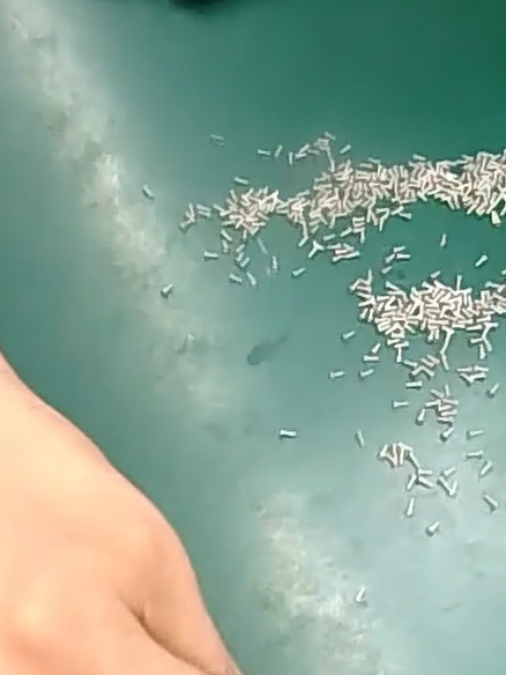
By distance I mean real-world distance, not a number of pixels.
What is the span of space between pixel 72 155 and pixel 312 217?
0.564 ft

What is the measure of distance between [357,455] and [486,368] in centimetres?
4.6

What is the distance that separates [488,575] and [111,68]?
250 millimetres

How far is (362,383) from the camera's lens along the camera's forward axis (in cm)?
22.6

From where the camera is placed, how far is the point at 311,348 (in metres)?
0.231

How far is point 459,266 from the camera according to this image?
0.239 meters

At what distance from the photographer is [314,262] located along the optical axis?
0.802ft

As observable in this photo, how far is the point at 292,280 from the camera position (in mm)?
242

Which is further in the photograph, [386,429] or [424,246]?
[424,246]

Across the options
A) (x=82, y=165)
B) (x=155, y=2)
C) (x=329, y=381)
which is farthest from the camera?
(x=82, y=165)

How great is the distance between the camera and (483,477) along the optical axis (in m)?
0.211

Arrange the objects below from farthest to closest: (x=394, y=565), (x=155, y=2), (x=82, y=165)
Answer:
(x=82, y=165) > (x=155, y=2) > (x=394, y=565)

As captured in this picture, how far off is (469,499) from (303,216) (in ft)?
0.329

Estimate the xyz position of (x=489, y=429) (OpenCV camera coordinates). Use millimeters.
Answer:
(65, 25, 217)

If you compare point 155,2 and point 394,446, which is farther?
point 155,2

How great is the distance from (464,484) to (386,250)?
2.98 inches

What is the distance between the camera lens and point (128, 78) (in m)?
0.336

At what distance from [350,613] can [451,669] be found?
27mm

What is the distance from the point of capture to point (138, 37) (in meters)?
0.316

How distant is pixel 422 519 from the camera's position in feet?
0.683

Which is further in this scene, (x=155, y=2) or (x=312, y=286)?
(x=155, y=2)

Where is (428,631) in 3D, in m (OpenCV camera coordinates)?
(0.043, 0.073, 0.198)

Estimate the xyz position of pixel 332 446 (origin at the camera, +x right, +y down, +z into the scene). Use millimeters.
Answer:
(22, 30, 218)
